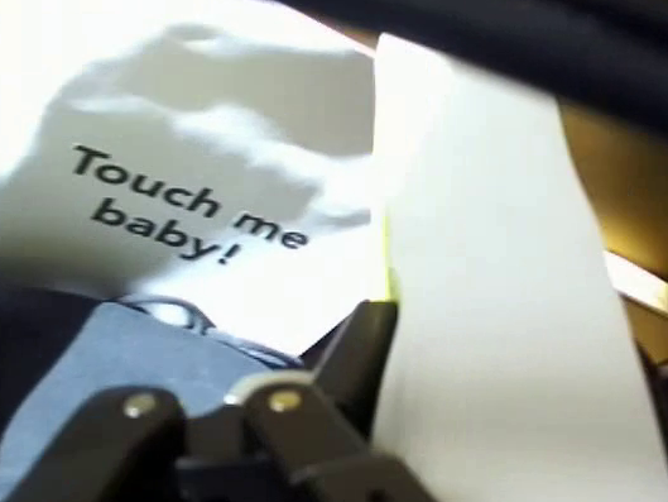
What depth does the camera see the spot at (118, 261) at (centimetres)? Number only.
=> 49.5
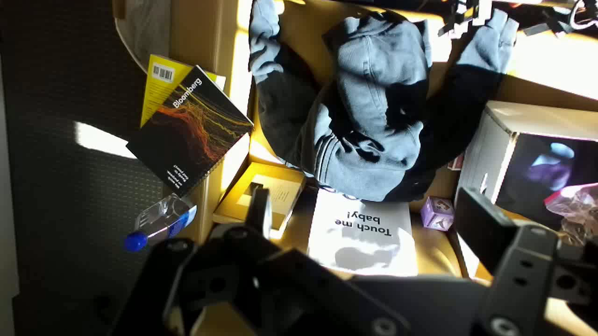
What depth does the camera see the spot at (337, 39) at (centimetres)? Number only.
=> 73.7
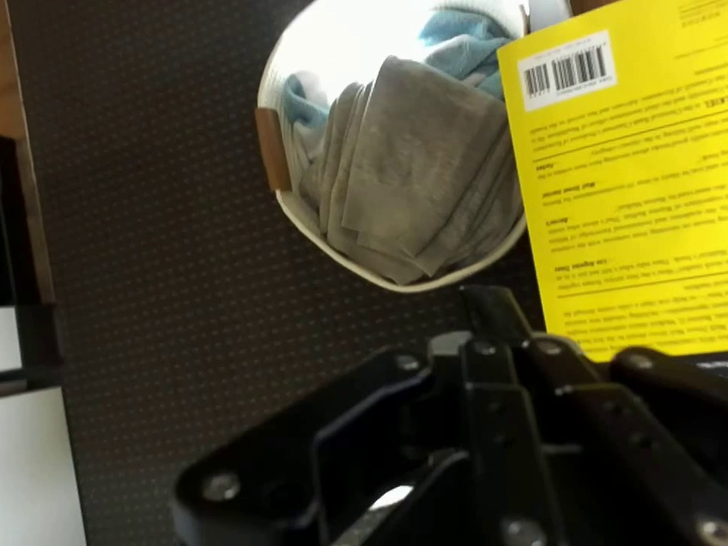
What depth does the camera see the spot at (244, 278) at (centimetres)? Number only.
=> 115.1
